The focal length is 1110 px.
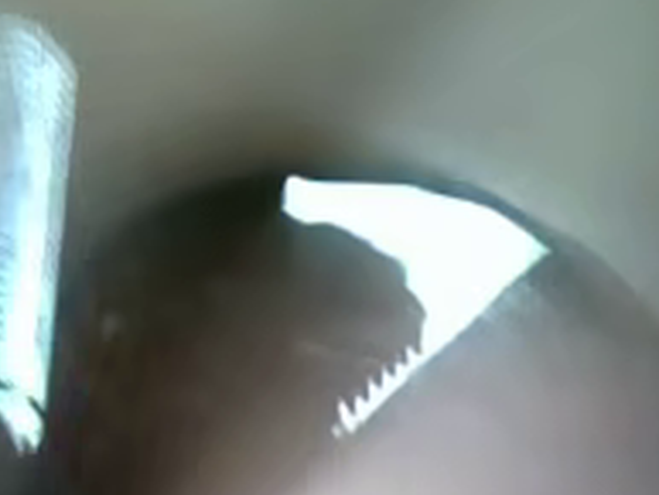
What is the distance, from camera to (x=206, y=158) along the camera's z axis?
203 mm

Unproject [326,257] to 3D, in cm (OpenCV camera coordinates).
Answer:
(0.0, 0.2, 22.5)

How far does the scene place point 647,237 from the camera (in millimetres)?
248

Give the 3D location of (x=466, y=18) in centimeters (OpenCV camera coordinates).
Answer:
(2.4, -3.9, 19.2)

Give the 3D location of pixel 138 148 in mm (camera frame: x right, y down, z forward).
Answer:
(-33, -17, 200)

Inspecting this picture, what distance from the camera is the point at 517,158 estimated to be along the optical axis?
0.717 ft

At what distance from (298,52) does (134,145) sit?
0.110ft

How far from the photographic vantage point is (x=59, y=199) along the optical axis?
205 millimetres

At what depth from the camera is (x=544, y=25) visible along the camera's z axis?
7.77 inches

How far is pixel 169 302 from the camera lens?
0.226 meters

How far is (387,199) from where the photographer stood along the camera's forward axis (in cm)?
21.8

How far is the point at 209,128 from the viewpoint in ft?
0.653

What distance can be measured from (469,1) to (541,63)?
0.022 metres

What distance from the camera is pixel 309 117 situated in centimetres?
20.1
